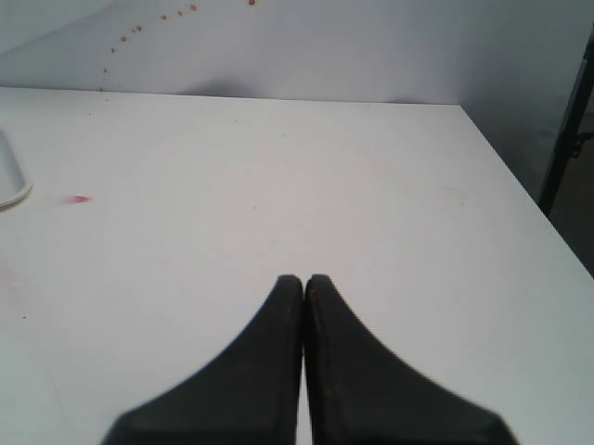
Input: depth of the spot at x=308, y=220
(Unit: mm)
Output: About 457 millimeters.
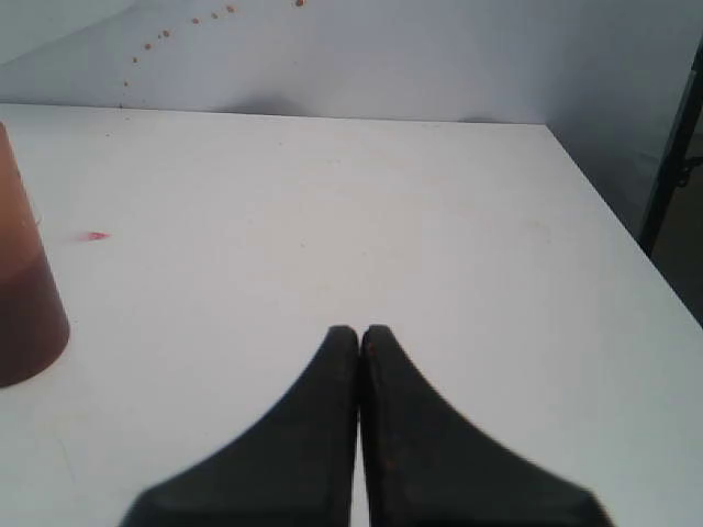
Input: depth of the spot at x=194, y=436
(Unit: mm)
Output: About 309 millimeters.
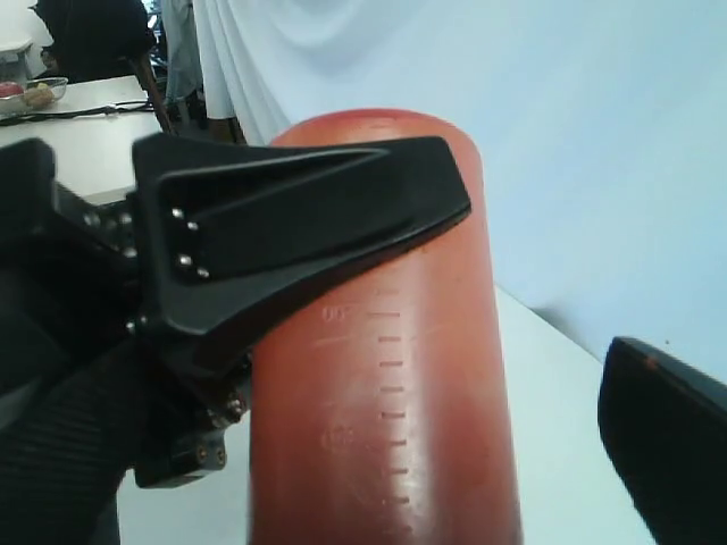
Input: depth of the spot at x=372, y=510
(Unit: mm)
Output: About 107 millimeters.
